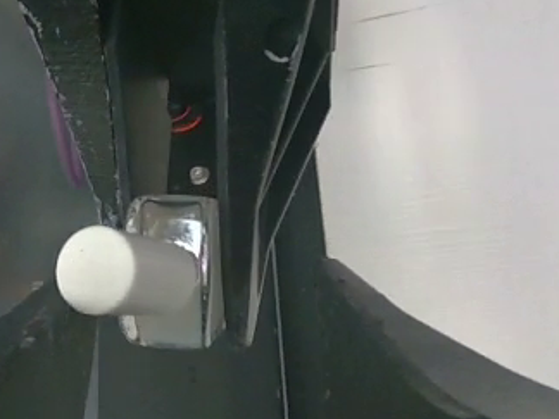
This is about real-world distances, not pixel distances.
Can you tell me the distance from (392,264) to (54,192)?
0.261 meters

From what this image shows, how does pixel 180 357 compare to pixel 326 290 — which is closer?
pixel 326 290

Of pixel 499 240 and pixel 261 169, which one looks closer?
pixel 261 169

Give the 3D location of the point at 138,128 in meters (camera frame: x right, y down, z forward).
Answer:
(-0.034, -0.020, 0.160)

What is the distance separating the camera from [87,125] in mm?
151

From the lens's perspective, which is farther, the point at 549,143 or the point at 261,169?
the point at 549,143

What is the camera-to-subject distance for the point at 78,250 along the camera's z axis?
11.3cm

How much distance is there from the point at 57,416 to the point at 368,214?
369 mm

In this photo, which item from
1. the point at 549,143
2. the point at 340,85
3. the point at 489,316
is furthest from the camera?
the point at 340,85

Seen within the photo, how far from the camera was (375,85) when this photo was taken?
19.48 inches

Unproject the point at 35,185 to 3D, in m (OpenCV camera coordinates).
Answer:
(-0.194, -0.019, 0.516)

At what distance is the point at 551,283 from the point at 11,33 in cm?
47.1

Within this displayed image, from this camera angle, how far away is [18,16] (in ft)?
1.889

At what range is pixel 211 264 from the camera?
150 millimetres

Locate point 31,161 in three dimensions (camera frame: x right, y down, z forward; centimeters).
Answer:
(-19.9, -3.9, 52.4)

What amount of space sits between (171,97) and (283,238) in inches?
11.85

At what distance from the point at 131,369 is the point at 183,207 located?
333mm

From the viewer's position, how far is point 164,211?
15.1cm

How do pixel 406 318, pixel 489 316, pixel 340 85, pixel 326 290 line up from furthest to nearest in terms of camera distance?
pixel 340 85 > pixel 489 316 > pixel 326 290 > pixel 406 318

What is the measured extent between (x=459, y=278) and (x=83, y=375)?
0.342 meters

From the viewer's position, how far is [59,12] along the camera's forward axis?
13.8 cm

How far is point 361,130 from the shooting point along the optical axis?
0.486 metres

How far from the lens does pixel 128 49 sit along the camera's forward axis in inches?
5.94
